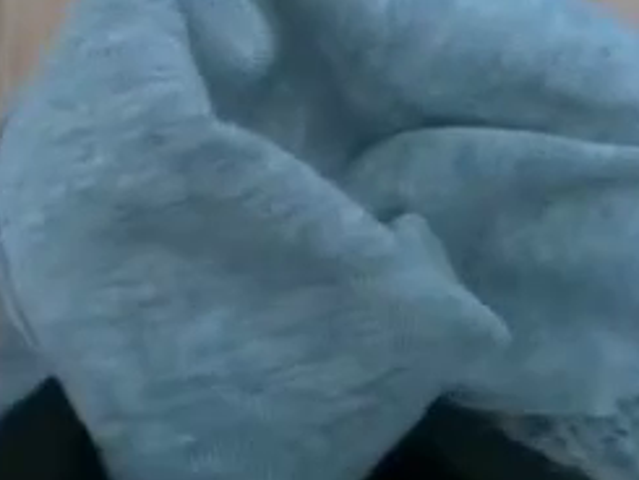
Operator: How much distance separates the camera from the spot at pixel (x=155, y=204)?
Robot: That's 7.7 centimeters.
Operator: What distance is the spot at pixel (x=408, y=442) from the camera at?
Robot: Close to 8.7 centimeters.
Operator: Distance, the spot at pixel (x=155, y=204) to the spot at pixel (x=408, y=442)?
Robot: About 3.4 centimeters, straight-line.
